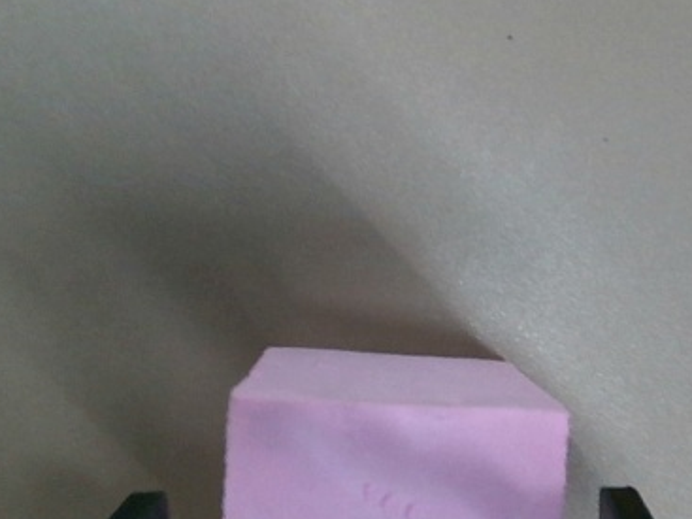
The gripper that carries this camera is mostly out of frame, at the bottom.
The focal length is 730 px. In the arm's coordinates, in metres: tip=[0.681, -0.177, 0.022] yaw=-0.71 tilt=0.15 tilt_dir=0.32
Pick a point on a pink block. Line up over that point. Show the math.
Pink block: at (395, 484)
Where the gripper would land: (386, 502)
Error right in the picture ≈ 0.001 m
Error up in the picture ≈ 0.016 m
Picture right, in the arm's axes = (cos(yaw), sin(yaw)) = (cos(-0.71), sin(-0.71)) = (0.758, -0.652)
Picture up, in the arm's axes = (-sin(yaw), cos(yaw)) = (0.652, 0.758)
Move = error right × picture right + error up × picture up = 0.001 × (0.758, -0.652) + 0.016 × (0.652, 0.758) = (0.011, 0.011) m
Goal = tip + move = (0.681, -0.177) + (0.011, 0.011) = (0.692, -0.166) m
Length of the move = √(0.011² + 0.011²) = 0.016 m
Lined up already (within 0.02 m)? 0.016 < 0.02, so yes
